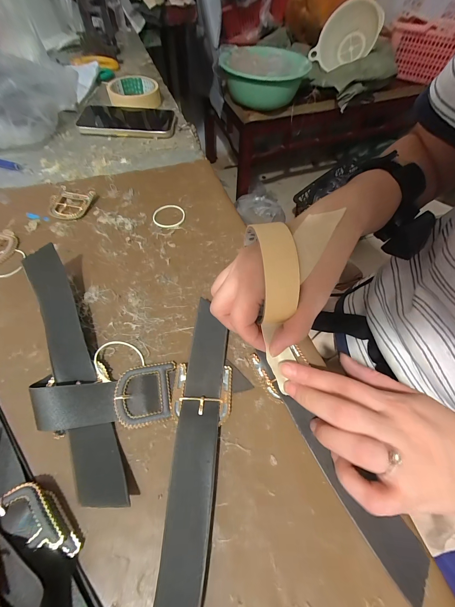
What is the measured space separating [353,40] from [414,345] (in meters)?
1.408

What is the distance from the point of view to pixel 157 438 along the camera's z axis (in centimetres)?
19.6

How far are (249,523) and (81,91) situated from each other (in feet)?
2.322

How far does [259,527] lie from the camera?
0.557 feet

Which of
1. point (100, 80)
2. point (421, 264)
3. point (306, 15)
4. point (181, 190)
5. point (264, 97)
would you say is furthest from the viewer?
point (306, 15)

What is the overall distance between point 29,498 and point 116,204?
12.09 inches

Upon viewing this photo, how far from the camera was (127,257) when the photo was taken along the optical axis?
0.287 metres

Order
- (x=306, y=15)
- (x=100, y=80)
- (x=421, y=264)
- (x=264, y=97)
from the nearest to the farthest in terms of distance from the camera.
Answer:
(x=421, y=264)
(x=100, y=80)
(x=264, y=97)
(x=306, y=15)

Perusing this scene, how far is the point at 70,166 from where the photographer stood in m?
0.373

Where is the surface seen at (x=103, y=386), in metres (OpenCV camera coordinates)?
(-0.102, 0.068, 0.206)

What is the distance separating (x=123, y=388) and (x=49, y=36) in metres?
0.883

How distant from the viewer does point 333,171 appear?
125.5 centimetres

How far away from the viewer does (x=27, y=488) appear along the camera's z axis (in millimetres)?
168

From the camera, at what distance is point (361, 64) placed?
927 millimetres

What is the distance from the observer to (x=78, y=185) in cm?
34.7

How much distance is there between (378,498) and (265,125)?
120.5 centimetres

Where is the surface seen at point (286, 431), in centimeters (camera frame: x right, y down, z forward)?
(4.7, 10.2, 19.9)

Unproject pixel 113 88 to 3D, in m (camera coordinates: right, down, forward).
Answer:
(-0.213, -0.402, 0.471)

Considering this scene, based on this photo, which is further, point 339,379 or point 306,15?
point 306,15

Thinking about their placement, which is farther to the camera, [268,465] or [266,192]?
[266,192]

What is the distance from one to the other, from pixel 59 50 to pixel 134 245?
710 millimetres

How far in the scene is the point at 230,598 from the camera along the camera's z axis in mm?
153

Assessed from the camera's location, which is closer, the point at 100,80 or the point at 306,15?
the point at 100,80
